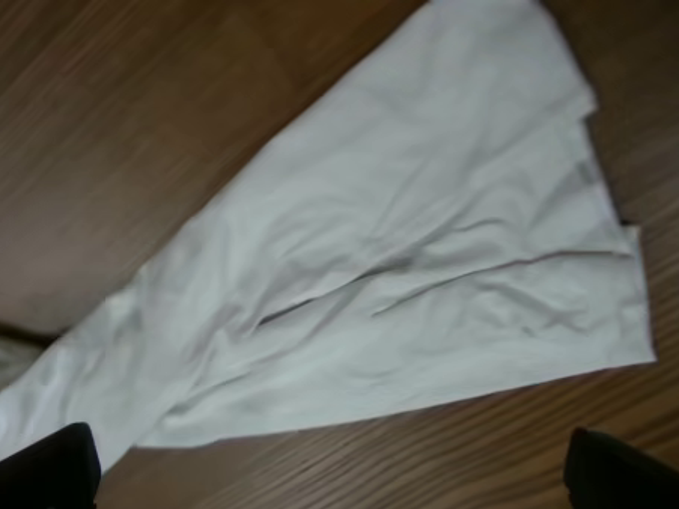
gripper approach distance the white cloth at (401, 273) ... 18.8 cm
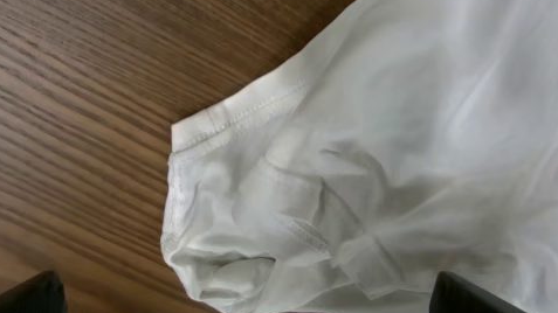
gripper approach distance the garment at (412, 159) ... 10.5 cm
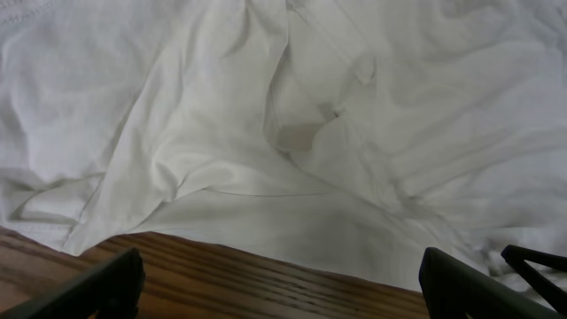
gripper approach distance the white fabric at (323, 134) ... 12.6 cm
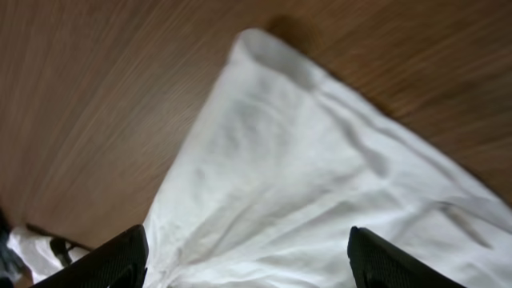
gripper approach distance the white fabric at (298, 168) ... 7.8 cm
